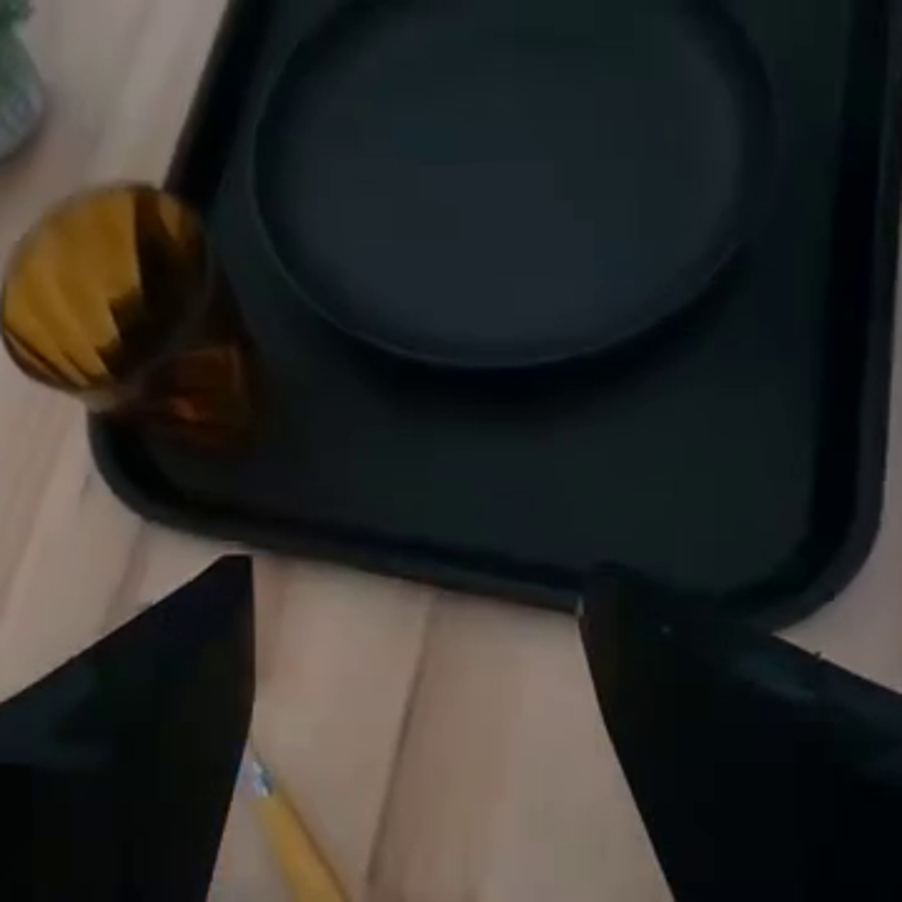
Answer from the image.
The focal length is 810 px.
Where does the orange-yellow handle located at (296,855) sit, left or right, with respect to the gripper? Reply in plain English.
Relative to the end effector, the orange-yellow handle located at (296,855) falls on the left.
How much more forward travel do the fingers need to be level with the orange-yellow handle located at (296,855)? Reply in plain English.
The remaining forward travel before the fingers are even with the orange-yellow handle located at (296,855) is 15.1 cm.
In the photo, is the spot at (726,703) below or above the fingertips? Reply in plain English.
The spot at (726,703) appears below the fingertips in the photo.
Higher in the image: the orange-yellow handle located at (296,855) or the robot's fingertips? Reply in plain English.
In the image, the robot's fingertips appear higher than the orange-yellow handle located at (296,855).
